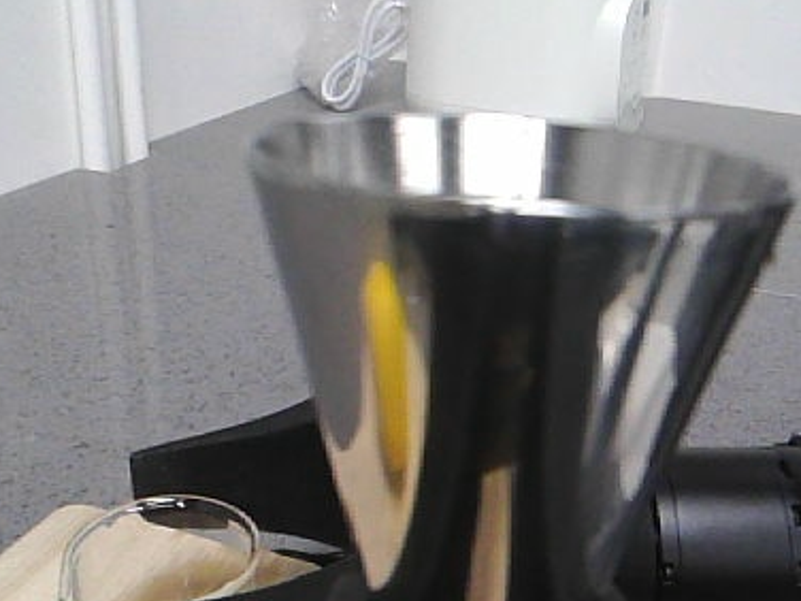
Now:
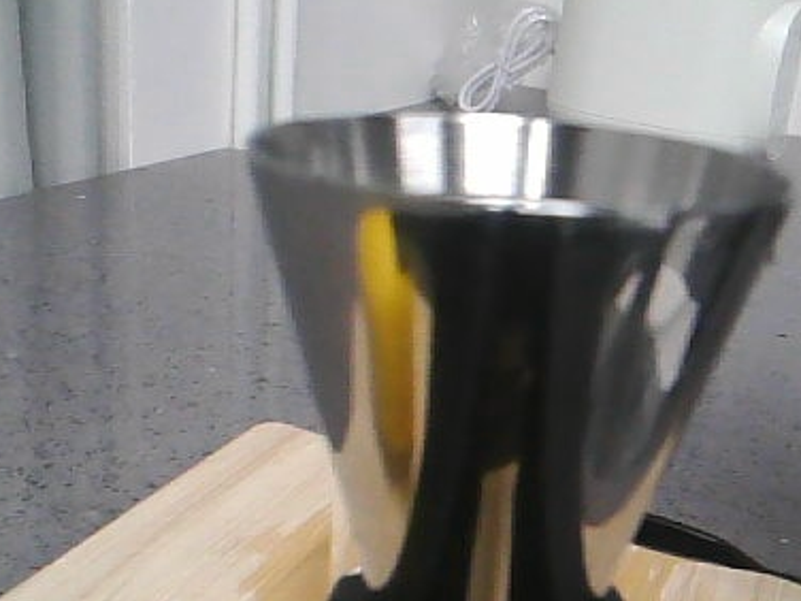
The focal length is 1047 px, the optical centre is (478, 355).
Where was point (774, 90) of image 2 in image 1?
[621, 69]
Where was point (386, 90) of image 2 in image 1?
[247, 85]
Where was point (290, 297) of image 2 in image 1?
moved
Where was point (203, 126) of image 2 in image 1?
[50, 147]
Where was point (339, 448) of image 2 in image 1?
moved
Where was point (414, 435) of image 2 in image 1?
moved
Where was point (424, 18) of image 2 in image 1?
[282, 7]
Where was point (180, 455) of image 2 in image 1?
out of view
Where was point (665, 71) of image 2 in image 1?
[513, 58]
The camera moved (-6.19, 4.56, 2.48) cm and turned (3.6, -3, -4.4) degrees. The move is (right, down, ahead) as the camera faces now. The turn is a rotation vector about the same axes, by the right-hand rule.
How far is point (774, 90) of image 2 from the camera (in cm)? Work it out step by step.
Same point in image 1: (621, 69)
Lens distortion: small
Corrected for the turn = (621, 69) rotated by (-3.6, 3, 4.4) degrees = (694, 150)
Shift in x = 694 − 774 = -80 px
Pixels from centre = 694 − 478 = 216 px
Depth = (focal length × move right − pixels from centre × move ahead) ÷ shift = (1047 × (-6.19) − 216 × 2.48) ÷ (-80) = (-6480.93 − 535.68) ÷ (-80) = -7016.61 ÷ (-80) = 87.7 cm
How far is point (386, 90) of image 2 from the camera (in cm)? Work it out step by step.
Same point in image 1: (247, 85)
Lens distortion: small
Corrected for the turn = (247, 85) rotated by (-3.6, 3, 4.4) degrees = (325, 142)
Shift in x = 325 − 386 = -61 px
Pixels from centre = 325 − 478 = -153 px
Depth = (focal length × move right − pixels from centre × move ahead) ÷ shift = (1047 × (-6.19) − (-153) × 2.48) ÷ (-61) = (-6480.93 − (-379.44)) ÷ (-61) = -6101.49 ÷ (-61) = 100.0 cm
